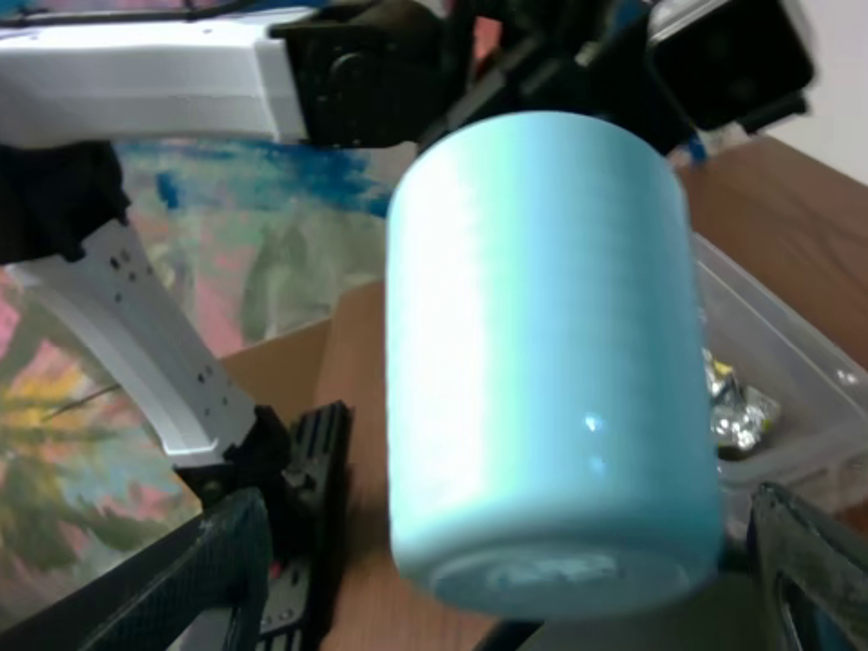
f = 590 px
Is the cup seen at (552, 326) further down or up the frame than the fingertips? Up.
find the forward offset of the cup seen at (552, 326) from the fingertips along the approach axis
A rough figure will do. Roughly 0.02 meters.
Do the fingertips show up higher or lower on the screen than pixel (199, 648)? Higher.
